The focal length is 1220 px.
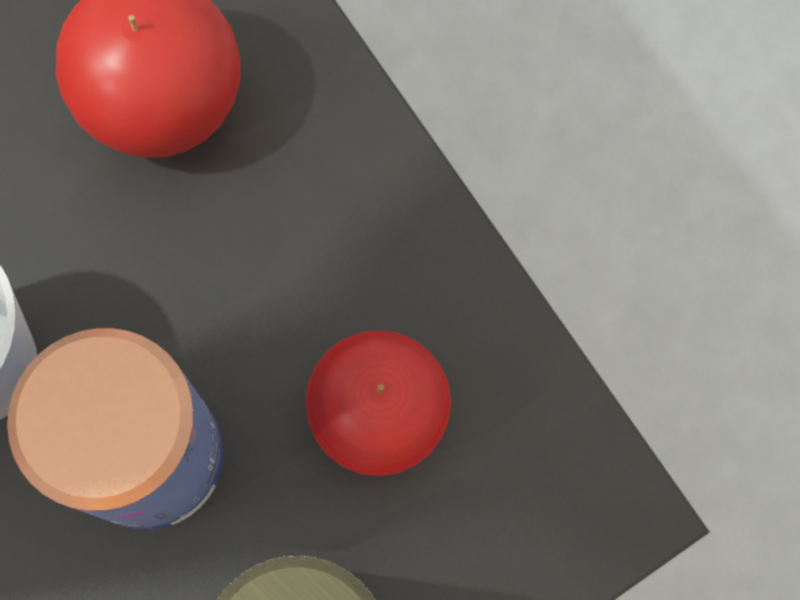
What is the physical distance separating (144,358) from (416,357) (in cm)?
12.6

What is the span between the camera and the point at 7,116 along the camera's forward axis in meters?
0.588

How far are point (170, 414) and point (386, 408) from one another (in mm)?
103

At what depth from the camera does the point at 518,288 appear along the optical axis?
0.578 m

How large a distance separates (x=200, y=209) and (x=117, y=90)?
0.080 m

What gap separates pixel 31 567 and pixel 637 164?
3.101 ft

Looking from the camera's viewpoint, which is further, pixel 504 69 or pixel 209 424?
pixel 504 69

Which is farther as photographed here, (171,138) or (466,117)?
(466,117)

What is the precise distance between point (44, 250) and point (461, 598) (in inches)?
9.92

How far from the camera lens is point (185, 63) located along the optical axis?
1.718ft

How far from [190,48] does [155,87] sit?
0.023 m

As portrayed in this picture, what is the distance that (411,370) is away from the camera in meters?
0.511

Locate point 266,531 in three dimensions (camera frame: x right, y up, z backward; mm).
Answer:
(-60, -104, -546)

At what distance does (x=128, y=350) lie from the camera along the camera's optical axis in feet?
1.442

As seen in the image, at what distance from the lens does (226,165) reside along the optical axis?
587mm

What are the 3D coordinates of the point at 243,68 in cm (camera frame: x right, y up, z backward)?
(-7.7, 11.4, -60.0)

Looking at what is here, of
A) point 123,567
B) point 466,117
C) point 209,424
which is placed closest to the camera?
point 209,424

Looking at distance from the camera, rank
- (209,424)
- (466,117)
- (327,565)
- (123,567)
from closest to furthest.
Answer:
(327,565), (209,424), (123,567), (466,117)

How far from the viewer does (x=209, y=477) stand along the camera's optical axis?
0.517m

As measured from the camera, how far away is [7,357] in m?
0.476

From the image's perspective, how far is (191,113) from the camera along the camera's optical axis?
534mm

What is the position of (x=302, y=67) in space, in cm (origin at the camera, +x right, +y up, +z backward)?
(-4.8, 11.5, -60.1)
